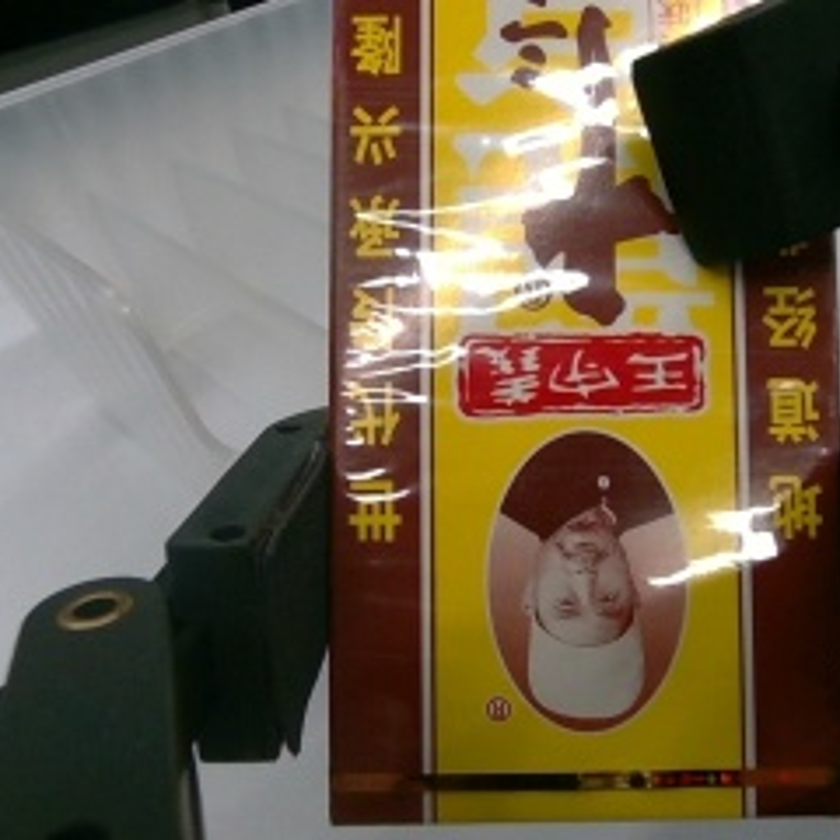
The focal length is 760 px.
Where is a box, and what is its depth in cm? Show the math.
Pixel: (589, 610)
Edge pixels: (334, 411), (838, 411)
Apparent size = 838 - 334 = 504 px
Physical size ≈ 5.2 cm
Depth = focal length · physical size / apparent size = 760 · 5.2 / 504 = 7.8 cm
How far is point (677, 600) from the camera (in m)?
0.078
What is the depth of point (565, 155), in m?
0.079
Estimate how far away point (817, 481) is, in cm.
7.9
